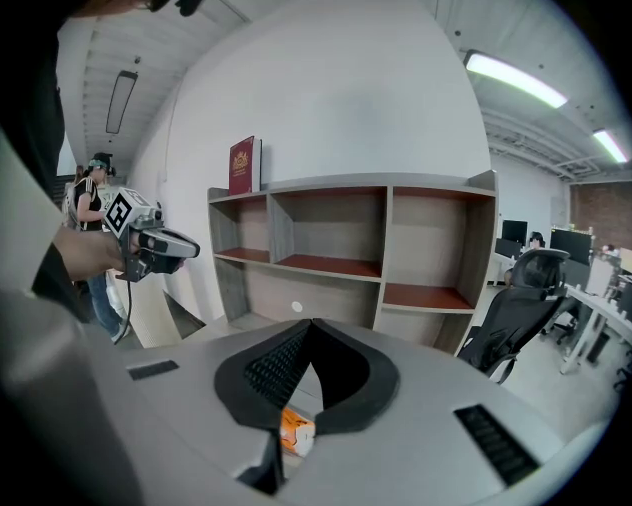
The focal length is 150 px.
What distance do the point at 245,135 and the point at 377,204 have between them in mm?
628

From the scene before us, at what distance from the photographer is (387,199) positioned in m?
0.289

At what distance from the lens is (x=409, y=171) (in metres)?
0.356

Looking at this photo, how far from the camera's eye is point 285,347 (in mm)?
74

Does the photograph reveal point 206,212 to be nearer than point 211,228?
No

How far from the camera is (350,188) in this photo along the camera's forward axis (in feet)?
1.100

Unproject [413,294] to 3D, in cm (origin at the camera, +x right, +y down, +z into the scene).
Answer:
(26.9, 11.6, 36.9)

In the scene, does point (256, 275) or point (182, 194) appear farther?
point (182, 194)

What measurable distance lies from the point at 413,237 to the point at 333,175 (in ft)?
1.006

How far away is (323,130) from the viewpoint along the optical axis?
41.3 cm

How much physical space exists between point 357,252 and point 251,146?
52.0cm

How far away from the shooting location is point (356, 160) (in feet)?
1.320

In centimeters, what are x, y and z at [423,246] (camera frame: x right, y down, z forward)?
(31.7, -1.8, 39.1)

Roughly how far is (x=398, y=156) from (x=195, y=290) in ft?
4.724

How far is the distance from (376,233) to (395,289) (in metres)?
0.176

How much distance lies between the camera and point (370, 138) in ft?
1.216

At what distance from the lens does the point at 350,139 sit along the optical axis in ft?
1.286

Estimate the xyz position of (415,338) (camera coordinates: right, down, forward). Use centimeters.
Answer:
(36.5, 31.6, 45.6)

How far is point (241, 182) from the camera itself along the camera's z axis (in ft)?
1.617

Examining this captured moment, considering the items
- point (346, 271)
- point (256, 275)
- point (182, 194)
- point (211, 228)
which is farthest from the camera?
point (182, 194)

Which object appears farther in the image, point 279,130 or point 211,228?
point 211,228

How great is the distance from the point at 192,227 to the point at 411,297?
3.871 ft

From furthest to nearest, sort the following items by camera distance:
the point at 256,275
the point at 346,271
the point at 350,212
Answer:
1. the point at 256,275
2. the point at 350,212
3. the point at 346,271
